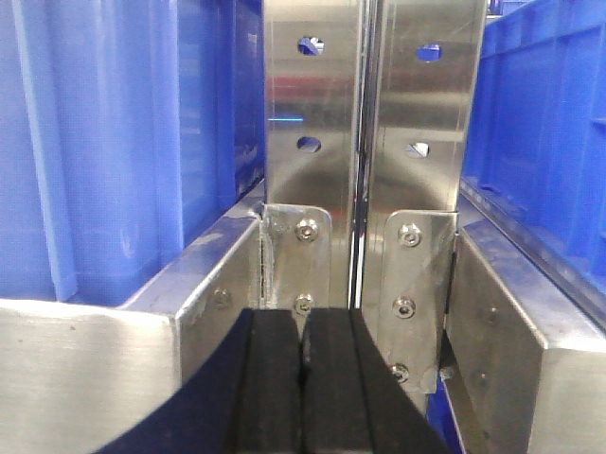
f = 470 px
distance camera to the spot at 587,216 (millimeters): 264
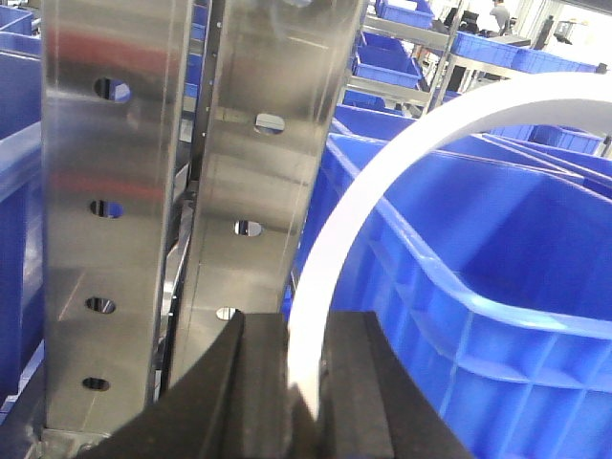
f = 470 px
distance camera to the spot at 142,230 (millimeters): 201
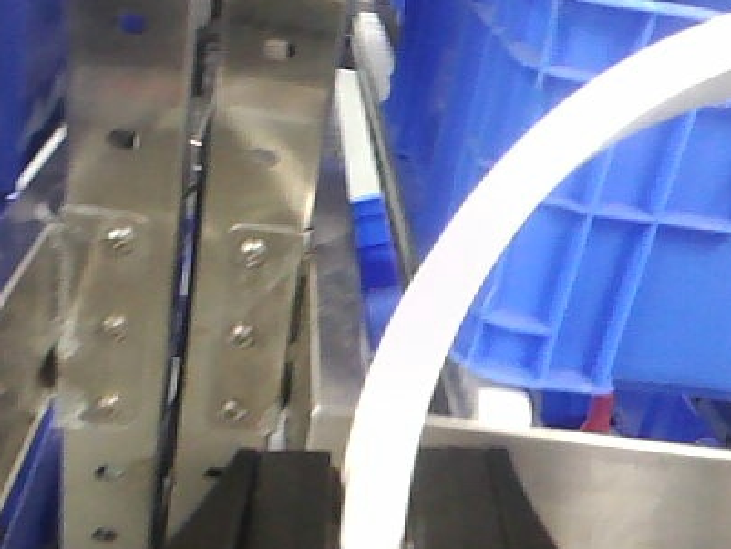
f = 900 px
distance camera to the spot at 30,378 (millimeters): 383
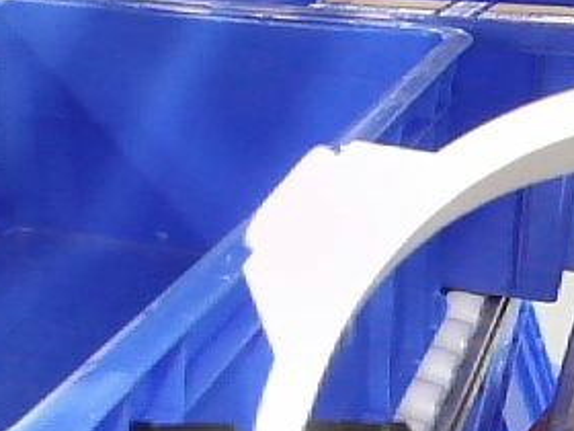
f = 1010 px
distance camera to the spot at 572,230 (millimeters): 619
